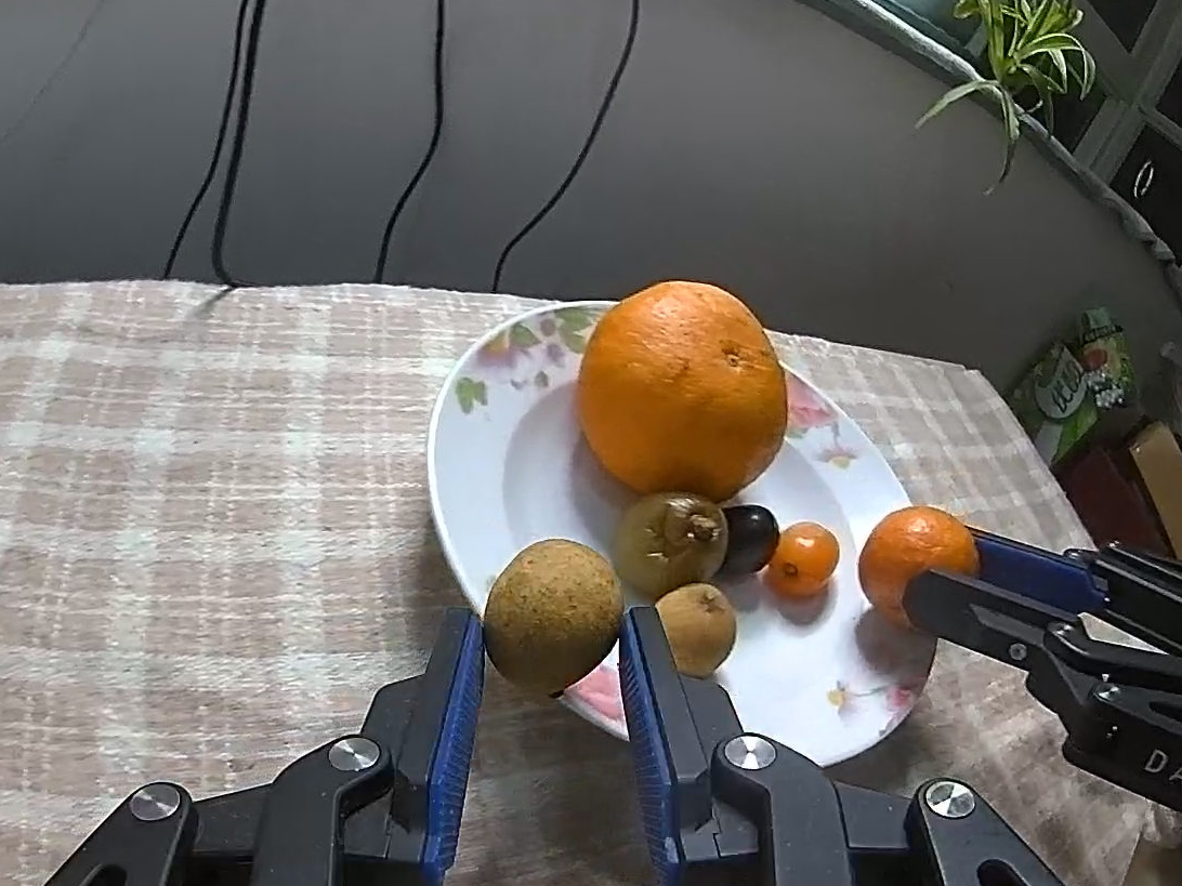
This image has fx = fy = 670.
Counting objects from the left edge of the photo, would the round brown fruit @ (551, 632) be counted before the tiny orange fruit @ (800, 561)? yes
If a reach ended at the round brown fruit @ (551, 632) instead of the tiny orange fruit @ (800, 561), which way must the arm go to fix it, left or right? right
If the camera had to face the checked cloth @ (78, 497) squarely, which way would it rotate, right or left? left
